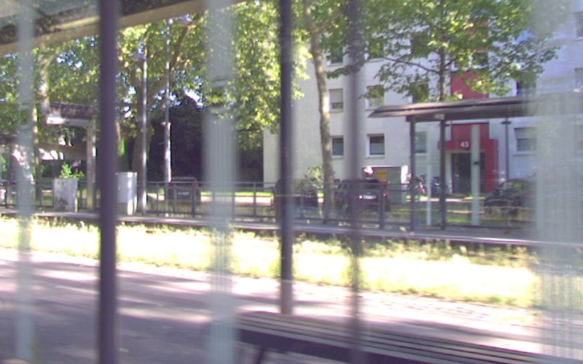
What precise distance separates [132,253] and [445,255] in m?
5.25

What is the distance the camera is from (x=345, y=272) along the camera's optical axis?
9.74 m

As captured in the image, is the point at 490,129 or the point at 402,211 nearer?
the point at 402,211

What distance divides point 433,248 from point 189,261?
4.19 metres

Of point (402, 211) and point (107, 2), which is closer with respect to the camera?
point (107, 2)

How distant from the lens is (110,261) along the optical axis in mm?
11756

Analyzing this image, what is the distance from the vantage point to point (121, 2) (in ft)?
10.7

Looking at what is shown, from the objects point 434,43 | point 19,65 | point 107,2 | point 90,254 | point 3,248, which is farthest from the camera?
point 434,43

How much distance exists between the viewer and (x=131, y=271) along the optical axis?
10.4 metres

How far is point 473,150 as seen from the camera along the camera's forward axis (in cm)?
1537

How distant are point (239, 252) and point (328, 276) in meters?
1.75

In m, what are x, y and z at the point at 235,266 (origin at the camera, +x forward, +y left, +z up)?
(10.78, 0.88, -1.24)

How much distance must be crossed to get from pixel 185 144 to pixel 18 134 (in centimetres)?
127

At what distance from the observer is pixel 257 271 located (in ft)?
33.2

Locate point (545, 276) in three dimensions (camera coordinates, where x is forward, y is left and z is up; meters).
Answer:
(10.19, -3.45, -1.25)

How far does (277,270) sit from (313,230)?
4.53 metres

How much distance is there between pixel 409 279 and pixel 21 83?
252 inches

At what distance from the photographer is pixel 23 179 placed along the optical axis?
3638mm

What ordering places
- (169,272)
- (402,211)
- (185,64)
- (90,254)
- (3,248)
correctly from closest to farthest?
(169,272) < (90,254) < (3,248) < (402,211) < (185,64)

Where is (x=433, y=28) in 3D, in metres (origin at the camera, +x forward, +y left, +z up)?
(39.93, -7.73, 8.25)

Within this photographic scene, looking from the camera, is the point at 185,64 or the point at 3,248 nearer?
the point at 3,248

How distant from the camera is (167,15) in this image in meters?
5.40

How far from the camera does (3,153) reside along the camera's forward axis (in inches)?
143
